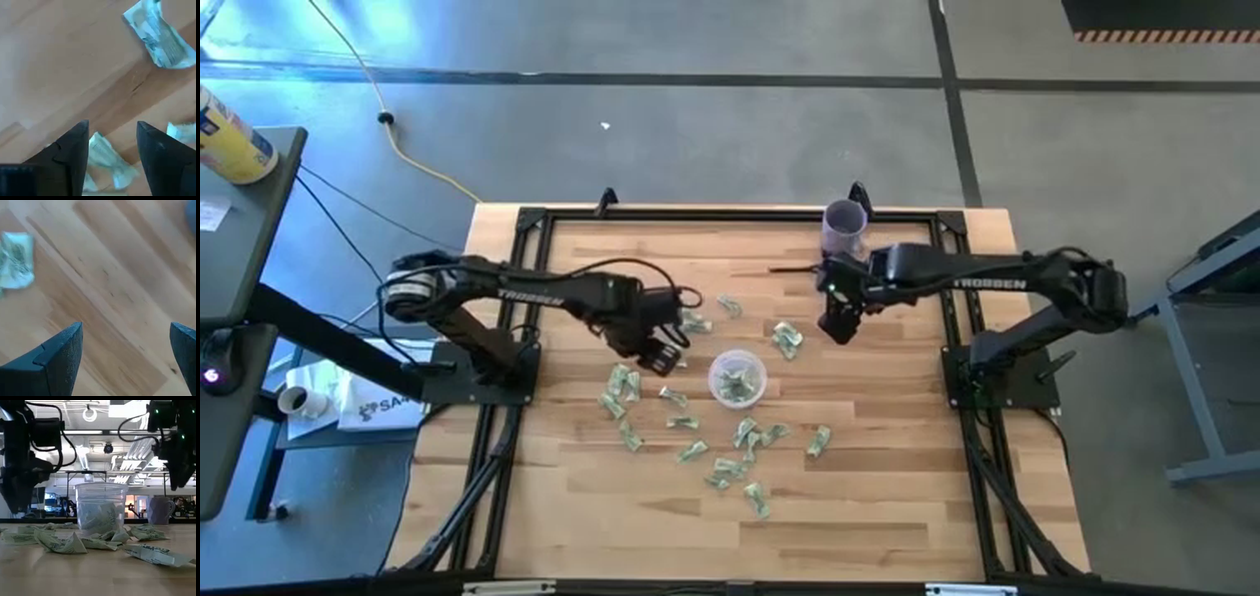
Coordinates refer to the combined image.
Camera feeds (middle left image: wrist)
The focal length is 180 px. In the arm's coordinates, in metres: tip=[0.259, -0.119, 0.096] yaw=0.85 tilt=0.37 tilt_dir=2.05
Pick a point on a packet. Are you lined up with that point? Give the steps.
Packet: pixel (5, 265)
Where the gripper would land: (108, 312)
Gap right in the picture ≈ -0.115 m
Gap up in the picture ≈ 0.053 m
Picture right, in the arm's axes = (cos(yaw), sin(yaw)) = (cos(0.85), sin(0.85)) = (0.660, 0.751)
Picture up, in the arm's axes = (-sin(yaw), cos(yaw)) = (-0.751, 0.660)
Move = gap right · picture right + gap up · picture up = -0.115 · (0.660, 0.751) + 0.053 · (-0.751, 0.660) = (-0.116, -0.051) m
Target = tip + move = (0.259, -0.119) + (-0.116, -0.051) = (0.143, -0.170) m
Length of the move = √((-0.116)² + (-0.051)²) = 0.127 m
Lined up (within 0.02 m)? 0.127 ≥ 0.02, so no
